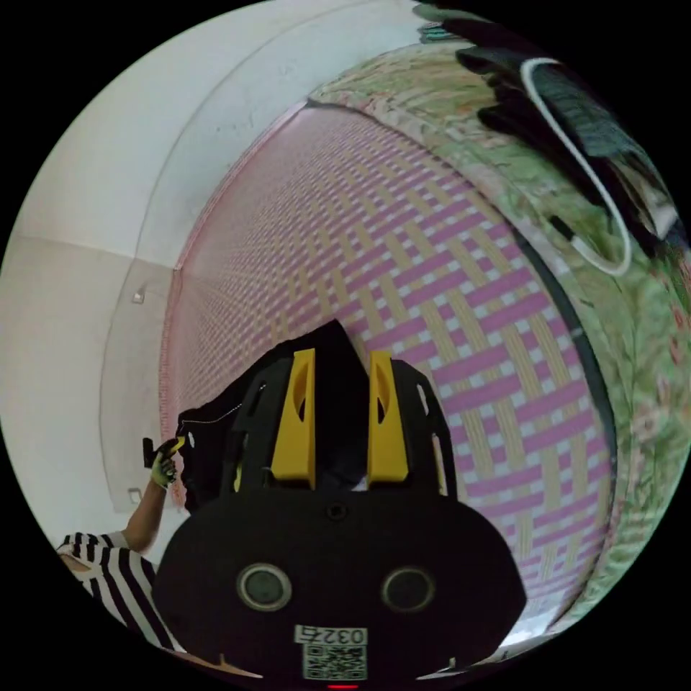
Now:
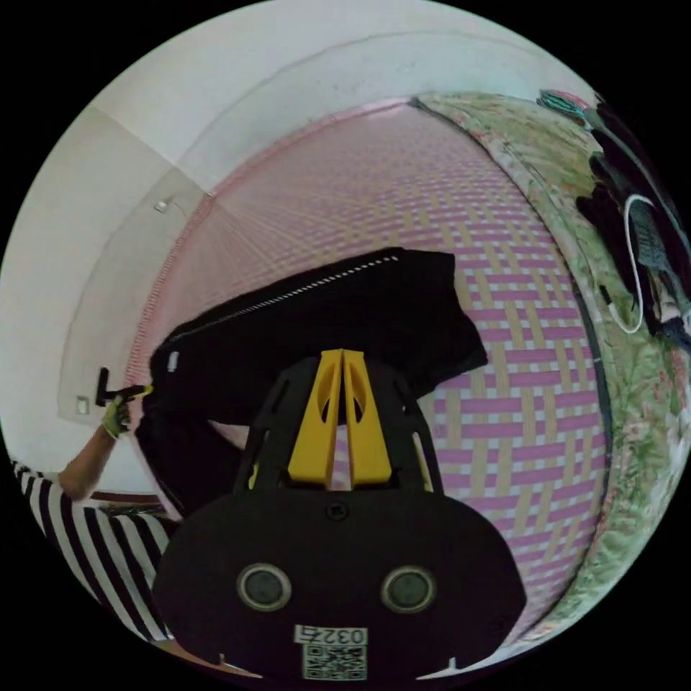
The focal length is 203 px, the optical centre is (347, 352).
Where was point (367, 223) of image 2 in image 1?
[282, 265]
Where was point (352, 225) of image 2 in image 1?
[272, 272]
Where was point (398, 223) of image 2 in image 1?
[304, 254]
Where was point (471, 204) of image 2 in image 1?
[368, 192]
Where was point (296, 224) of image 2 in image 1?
[238, 285]
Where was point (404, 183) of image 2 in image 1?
[306, 202]
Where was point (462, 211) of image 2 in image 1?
[359, 207]
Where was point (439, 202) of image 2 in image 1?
[336, 209]
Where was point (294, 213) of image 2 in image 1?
[235, 272]
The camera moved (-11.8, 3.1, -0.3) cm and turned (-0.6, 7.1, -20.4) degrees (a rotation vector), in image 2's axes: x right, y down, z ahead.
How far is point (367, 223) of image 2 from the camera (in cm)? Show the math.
In image 1: (282, 265)
Lens distortion: too large to triangulate
Estimated depth ≈ 29.3 cm
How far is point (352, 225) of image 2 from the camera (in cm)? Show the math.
In image 1: (272, 272)
Lens distortion: too large to triangulate
Estimated depth ≈ 30.6 cm
